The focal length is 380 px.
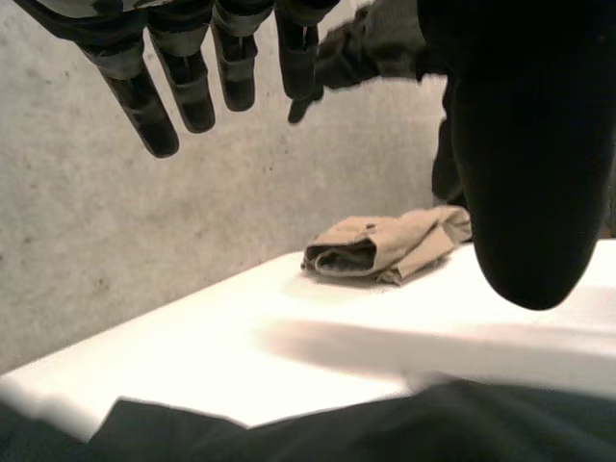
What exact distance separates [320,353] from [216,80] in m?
0.644

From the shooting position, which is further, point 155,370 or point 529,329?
point 155,370

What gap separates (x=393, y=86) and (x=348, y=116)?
354 millimetres

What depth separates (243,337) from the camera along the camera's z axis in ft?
1.479

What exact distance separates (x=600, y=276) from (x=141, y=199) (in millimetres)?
673

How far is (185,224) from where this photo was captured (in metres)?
0.723

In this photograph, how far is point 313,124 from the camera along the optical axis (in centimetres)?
102.9

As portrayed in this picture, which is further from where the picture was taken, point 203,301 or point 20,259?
point 203,301

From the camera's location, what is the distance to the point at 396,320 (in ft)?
1.337

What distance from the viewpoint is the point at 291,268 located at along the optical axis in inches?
29.75

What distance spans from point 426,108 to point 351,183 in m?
0.705

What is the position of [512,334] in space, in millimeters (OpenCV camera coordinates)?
(181, 89, 334)

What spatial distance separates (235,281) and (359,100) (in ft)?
2.503

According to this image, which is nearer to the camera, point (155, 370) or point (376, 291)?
point (155, 370)

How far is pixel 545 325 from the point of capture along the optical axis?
1.103ft

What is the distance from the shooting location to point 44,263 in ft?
1.795

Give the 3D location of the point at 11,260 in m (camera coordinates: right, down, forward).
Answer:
(-0.411, 0.036, 0.517)

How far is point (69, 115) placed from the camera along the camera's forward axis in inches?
22.86

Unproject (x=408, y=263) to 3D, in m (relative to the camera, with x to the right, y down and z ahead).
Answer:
(0.135, 0.039, 0.513)

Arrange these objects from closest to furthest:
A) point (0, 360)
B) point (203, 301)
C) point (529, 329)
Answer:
point (529, 329) → point (0, 360) → point (203, 301)

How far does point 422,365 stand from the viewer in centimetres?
31.4

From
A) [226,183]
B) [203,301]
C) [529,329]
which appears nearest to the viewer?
[529,329]

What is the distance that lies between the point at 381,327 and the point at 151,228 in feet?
1.521
